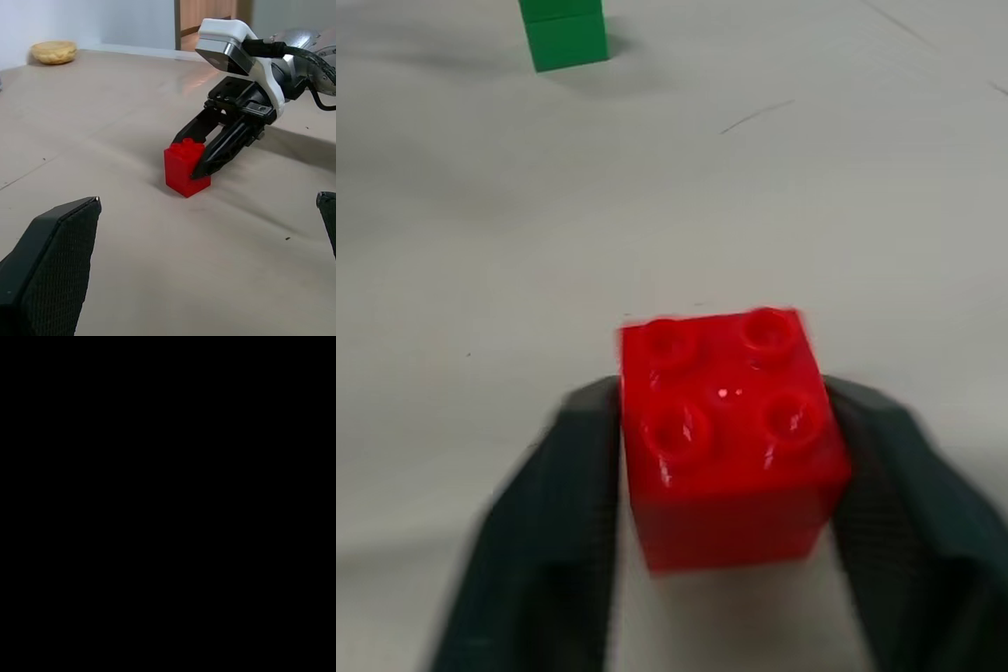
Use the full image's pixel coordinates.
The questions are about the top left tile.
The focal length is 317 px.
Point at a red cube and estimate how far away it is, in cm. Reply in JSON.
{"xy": [187, 166], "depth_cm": 27.0}
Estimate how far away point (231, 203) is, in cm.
29.1
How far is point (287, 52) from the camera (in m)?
0.24
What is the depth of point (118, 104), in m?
0.51
